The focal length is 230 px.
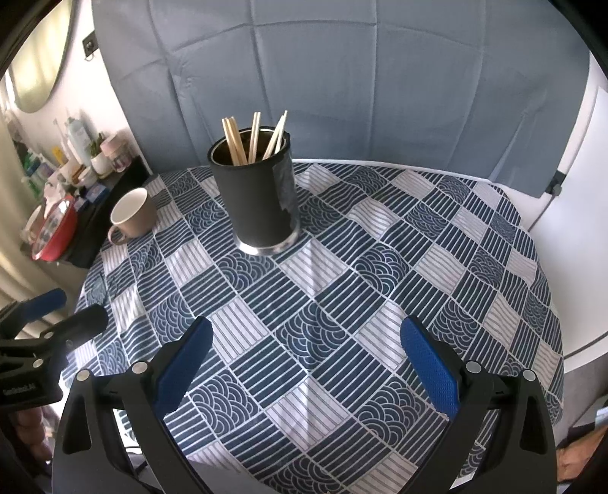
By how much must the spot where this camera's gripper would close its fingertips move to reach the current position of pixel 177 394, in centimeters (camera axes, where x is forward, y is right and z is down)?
(-6.1, -5.0, 1.8)

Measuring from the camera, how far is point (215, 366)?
0.880ft

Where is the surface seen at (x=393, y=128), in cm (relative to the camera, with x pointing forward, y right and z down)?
(40.0, 18.1, -25.1)

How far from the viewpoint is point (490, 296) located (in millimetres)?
291

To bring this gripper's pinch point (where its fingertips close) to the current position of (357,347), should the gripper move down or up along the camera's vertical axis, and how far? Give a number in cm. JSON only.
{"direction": "down", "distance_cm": 8.6}

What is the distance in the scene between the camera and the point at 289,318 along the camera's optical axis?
30.5 cm

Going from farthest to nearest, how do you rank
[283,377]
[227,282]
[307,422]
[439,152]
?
[439,152] → [227,282] → [283,377] → [307,422]

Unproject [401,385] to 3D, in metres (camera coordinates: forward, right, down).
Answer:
(0.240, 0.123, 0.168)

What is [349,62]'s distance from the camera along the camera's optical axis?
0.980ft

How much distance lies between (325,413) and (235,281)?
0.225 metres

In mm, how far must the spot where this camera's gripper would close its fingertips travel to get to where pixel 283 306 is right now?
192

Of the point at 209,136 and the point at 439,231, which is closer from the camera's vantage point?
the point at 439,231

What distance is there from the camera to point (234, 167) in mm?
239

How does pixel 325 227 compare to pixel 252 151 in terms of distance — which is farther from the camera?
pixel 325 227

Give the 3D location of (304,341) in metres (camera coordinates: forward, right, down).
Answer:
(0.285, 0.001, 0.114)

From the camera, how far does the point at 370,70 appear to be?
30.6 centimetres

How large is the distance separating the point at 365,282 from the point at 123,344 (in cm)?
40.4

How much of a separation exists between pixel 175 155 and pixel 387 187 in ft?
1.689

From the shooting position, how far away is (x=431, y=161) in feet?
1.468

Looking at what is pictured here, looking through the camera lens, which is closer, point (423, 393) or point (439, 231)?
point (423, 393)

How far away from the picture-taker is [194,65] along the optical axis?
0.308 metres

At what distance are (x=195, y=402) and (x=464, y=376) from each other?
1.012 ft

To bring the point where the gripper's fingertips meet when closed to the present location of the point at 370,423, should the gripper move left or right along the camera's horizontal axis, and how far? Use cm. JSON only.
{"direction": "right", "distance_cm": 8.0}

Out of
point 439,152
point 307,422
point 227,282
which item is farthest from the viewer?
point 439,152

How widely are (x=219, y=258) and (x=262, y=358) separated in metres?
0.177

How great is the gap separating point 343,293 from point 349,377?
0.380 feet

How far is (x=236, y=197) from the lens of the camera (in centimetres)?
27.8
